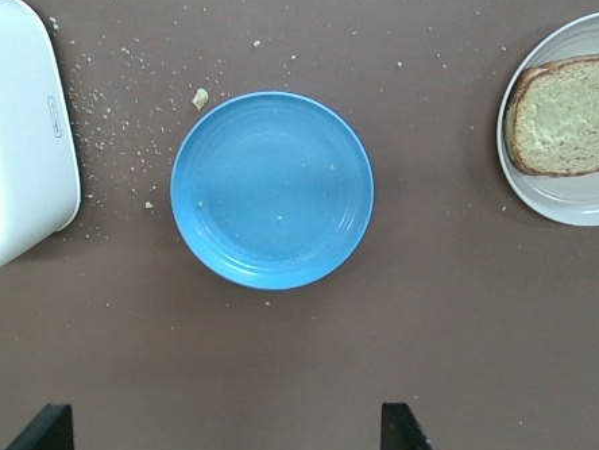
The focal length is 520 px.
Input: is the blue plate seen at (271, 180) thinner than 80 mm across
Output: no
